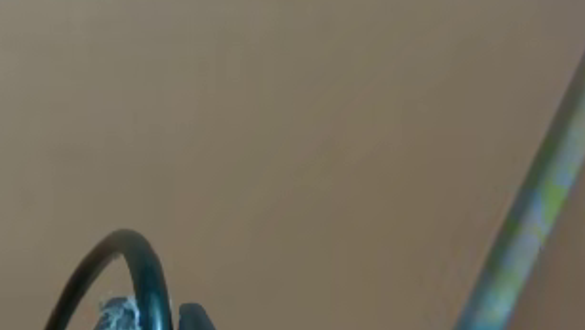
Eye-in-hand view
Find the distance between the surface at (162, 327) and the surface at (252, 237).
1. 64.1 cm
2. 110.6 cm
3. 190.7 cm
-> 1
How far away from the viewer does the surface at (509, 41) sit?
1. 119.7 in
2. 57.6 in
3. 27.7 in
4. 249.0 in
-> 3
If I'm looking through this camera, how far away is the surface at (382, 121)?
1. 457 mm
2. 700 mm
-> 2
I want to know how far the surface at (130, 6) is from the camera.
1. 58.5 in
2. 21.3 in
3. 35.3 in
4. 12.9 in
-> 2
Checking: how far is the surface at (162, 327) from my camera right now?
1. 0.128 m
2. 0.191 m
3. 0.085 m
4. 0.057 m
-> 3
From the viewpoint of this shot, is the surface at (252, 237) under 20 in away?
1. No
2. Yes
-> 1
